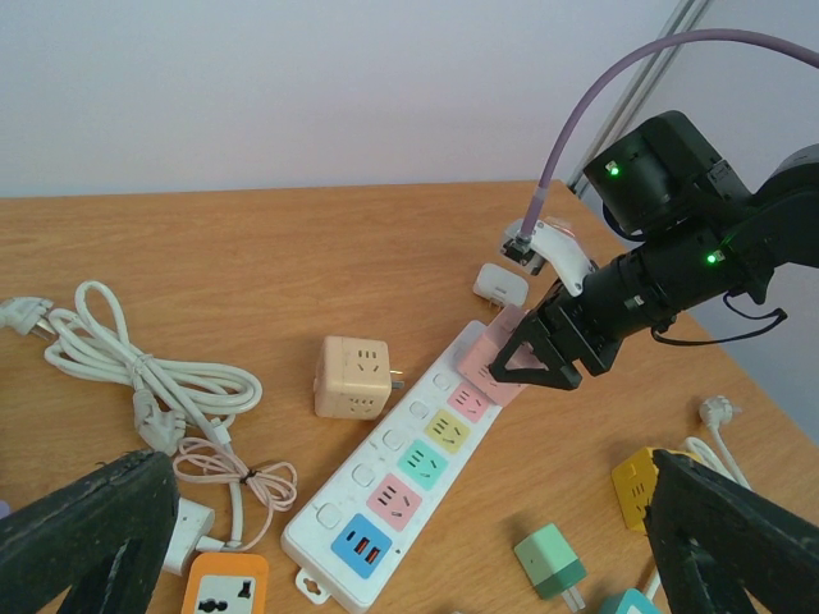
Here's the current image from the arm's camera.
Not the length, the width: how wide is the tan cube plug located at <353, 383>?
About 6.2 cm.
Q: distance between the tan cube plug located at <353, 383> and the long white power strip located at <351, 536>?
About 11.7 cm.
